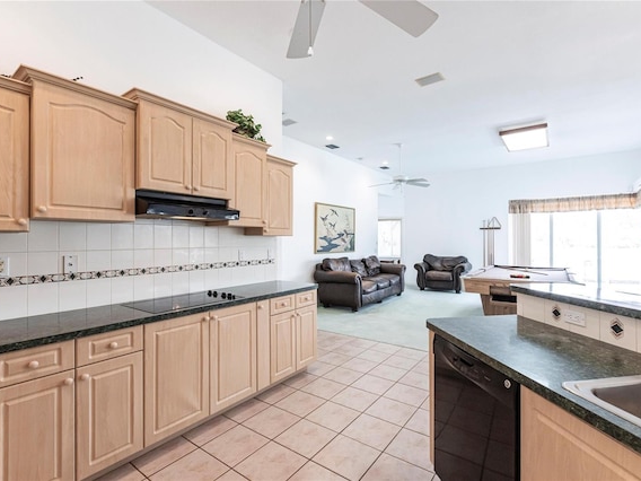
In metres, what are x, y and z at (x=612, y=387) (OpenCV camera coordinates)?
(0.94, 0.48, 1.05)

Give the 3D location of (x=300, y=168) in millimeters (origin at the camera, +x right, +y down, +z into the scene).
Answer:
(-360, -1322, 6089)

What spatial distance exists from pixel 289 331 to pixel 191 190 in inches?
58.2

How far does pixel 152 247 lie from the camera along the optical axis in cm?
256

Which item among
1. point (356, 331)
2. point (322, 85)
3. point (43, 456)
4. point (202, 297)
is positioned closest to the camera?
point (43, 456)

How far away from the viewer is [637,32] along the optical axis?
2.73 m

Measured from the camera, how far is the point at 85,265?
86.1 inches

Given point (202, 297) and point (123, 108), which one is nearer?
point (123, 108)

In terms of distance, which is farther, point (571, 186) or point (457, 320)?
point (571, 186)

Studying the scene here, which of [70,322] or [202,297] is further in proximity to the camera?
[202,297]

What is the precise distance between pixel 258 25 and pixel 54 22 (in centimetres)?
138

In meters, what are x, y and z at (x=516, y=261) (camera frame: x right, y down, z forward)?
(4.57, 0.49, 7.60)

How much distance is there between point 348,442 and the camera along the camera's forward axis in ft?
7.26

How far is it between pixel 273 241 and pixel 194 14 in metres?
2.13

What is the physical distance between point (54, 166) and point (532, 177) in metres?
8.51

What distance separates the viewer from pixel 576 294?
1694 mm

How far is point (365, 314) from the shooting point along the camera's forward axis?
5.72 m

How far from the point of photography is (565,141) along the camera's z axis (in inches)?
229

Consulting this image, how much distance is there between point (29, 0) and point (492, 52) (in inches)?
139

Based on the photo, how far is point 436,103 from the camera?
13.9 ft

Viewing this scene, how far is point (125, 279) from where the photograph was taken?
7.86 feet

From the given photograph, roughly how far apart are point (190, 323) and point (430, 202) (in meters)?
7.80

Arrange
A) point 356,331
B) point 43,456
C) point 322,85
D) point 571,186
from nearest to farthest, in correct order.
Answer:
point 43,456
point 322,85
point 356,331
point 571,186
